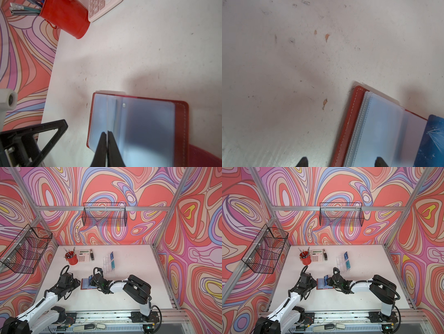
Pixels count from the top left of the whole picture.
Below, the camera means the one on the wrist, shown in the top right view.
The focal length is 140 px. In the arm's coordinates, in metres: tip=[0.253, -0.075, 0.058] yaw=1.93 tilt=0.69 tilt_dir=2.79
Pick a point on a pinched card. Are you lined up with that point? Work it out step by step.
Pinched card: at (442, 154)
Where the gripper would land, going straight down: (318, 143)
Offset right in the picture ≈ 0.115 m
Offset up in the picture ≈ -0.012 m
Picture right, in the arm's axes = (cos(yaw), sin(yaw)) = (cos(1.93), sin(1.93)) = (-0.352, 0.936)
Picture up, in the arm's axes = (-sin(yaw), cos(yaw)) = (-0.936, -0.352)
Move = offset right × picture right + offset up × picture up = 0.115 × (-0.352, 0.936) + (-0.012) × (-0.936, -0.352) = (-0.029, 0.112) m
Target = tip + move = (0.253, -0.075) + (-0.029, 0.112) = (0.224, 0.037) m
Length of the move = √((-0.029)² + 0.112²) = 0.116 m
Lined up (within 0.02 m)? 0.116 ≥ 0.02, so no
